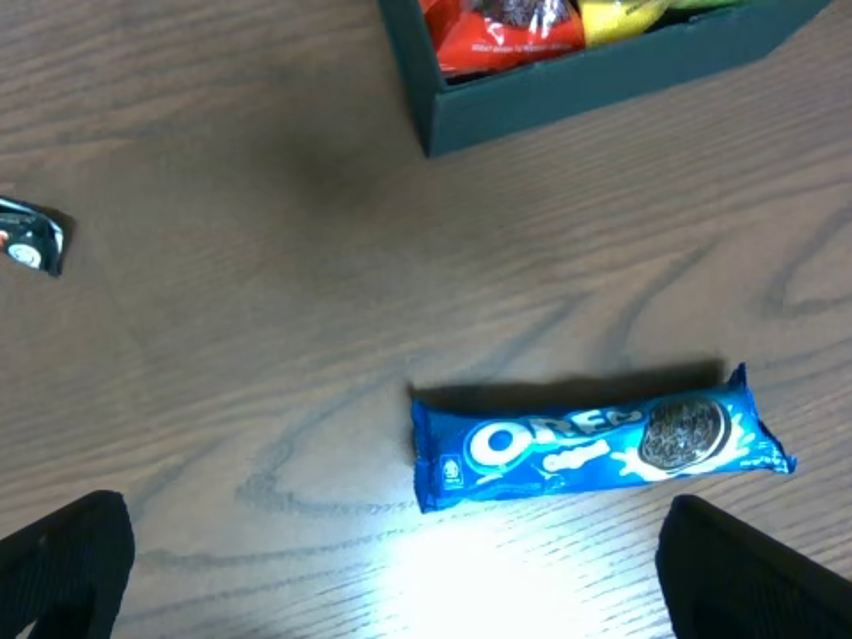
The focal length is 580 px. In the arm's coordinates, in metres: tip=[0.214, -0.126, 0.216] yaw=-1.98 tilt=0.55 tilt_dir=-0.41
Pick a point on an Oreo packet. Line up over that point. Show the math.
Oreo packet: at (687, 433)
Spot straight below the gripper: (389, 420)
Error right in the picture ≈ 0.143 m
Error up in the picture ≈ -0.002 m
Picture right, in the arm's axes = (cos(yaw), sin(yaw)) = (cos(-1.98), sin(-1.98)) = (-0.398, -0.917)
Picture up, in the arm's axes = (-sin(yaw), cos(yaw)) = (0.917, -0.398)
Move = error right × picture right + error up × picture up = 0.143 × (-0.398, -0.917) + (-0.002) × (0.917, -0.398) = (-0.059, -0.130) m
Target = tip + move = (0.214, -0.126) + (-0.059, -0.130) = (0.155, -0.256) m
Length of the move = √((-0.059)² + (-0.130)²) = 0.143 m
Lined up before the move (within 0.02 m)? 0.143 ≥ 0.02, so no
